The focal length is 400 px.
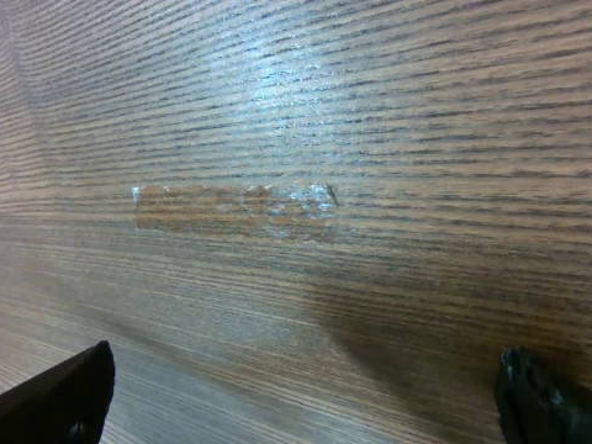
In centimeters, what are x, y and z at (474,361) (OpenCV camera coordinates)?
(4.5, 3.5, 9.8)

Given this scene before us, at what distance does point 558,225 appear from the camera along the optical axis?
0.265ft

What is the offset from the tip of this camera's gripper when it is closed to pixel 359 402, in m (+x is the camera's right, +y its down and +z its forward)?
(0.017, 0.021, 0.027)

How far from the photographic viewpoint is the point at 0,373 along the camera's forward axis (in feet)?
1.028

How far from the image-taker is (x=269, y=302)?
132mm

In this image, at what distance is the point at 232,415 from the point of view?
0.526 feet

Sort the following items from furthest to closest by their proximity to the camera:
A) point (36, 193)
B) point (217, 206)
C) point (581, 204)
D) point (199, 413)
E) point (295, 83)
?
point (36, 193) > point (199, 413) > point (217, 206) > point (295, 83) > point (581, 204)

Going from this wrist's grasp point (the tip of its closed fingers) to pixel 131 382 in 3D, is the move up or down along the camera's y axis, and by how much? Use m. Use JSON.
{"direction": "down", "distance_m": 0.045}

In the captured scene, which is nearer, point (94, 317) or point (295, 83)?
point (295, 83)

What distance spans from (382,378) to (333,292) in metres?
0.028

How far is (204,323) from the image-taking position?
0.506ft

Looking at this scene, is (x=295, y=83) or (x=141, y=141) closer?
(x=295, y=83)

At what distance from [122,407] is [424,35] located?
222 mm

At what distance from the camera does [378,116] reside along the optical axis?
9.6cm

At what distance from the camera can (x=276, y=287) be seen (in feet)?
0.423

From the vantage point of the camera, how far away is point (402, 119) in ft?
0.305

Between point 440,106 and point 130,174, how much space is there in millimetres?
118

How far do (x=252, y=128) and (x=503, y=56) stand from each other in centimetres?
6.7

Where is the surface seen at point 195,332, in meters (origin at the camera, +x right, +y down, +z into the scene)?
(-0.040, 0.044, 0.160)

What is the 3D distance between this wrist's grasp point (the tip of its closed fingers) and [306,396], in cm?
4.6

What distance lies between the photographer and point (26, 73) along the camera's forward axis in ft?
0.587

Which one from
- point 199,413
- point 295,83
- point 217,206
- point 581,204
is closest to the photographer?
point 581,204

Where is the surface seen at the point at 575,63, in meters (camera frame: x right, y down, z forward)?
(0.052, -0.030, 0.072)

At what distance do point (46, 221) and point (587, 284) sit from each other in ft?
0.737

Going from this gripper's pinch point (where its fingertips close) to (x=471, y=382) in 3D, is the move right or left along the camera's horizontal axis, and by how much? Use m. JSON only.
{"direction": "right", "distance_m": 0.042}

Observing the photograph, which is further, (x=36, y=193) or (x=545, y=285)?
(x=36, y=193)

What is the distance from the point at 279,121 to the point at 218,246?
0.164 ft
